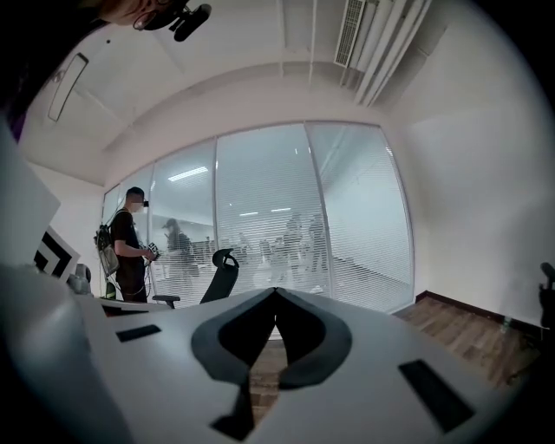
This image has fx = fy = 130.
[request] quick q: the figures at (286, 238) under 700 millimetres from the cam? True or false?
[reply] false
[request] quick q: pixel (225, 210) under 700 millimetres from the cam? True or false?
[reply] false
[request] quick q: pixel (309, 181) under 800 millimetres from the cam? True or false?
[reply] false
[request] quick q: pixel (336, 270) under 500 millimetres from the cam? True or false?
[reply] false
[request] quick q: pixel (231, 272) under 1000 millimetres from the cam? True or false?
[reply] true
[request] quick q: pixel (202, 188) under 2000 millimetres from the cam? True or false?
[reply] true
